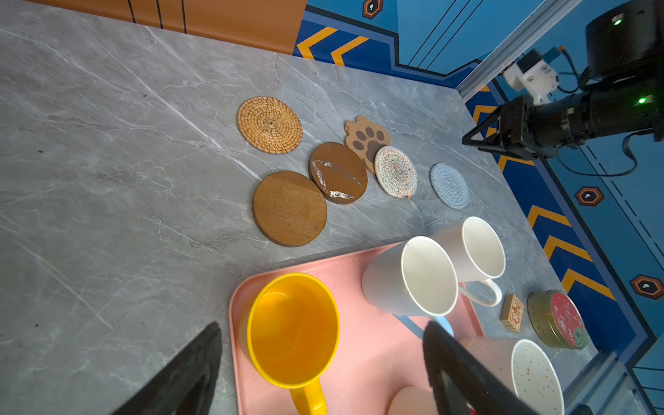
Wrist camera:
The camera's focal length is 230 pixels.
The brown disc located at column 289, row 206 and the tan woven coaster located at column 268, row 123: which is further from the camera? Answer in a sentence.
My answer is the tan woven coaster.
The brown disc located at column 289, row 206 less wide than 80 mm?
No
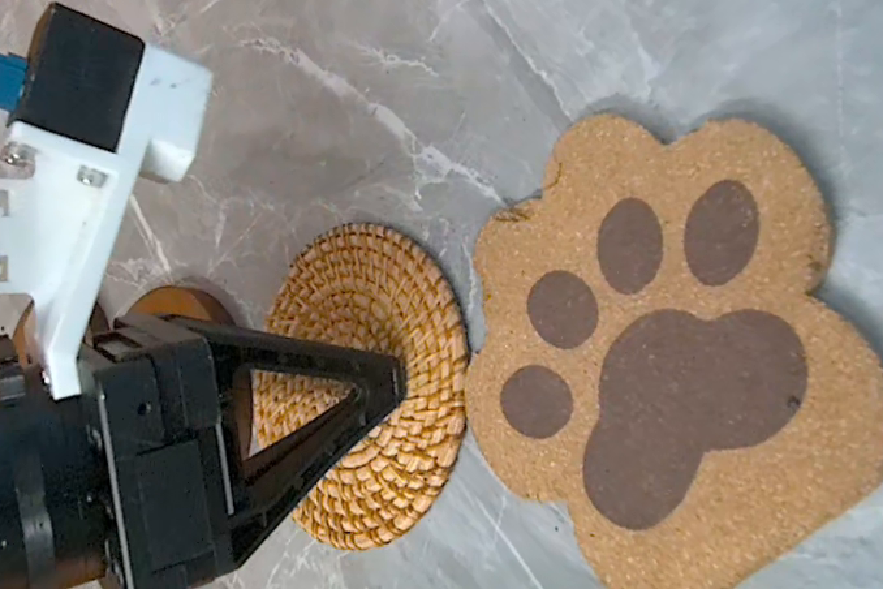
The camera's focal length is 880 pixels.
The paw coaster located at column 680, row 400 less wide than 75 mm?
No
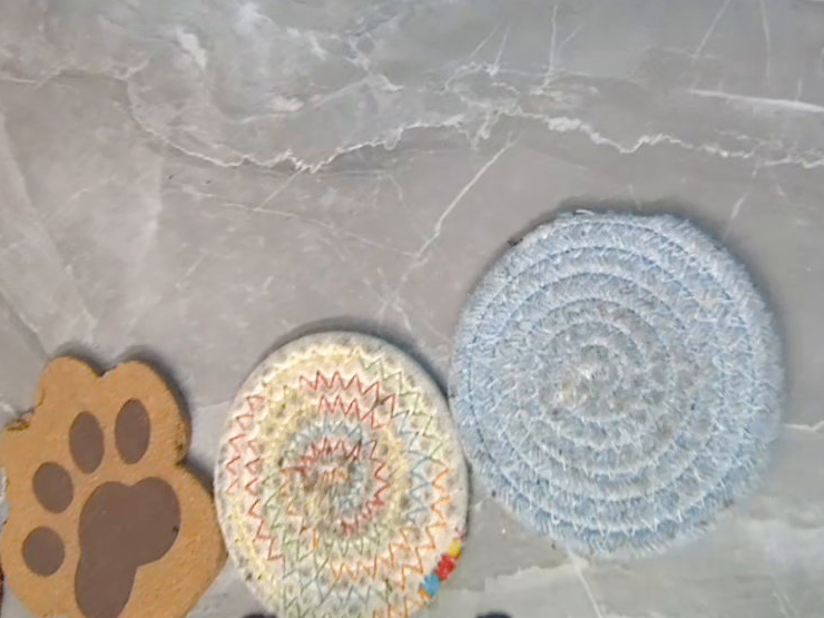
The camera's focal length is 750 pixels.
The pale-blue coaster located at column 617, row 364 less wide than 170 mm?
Yes
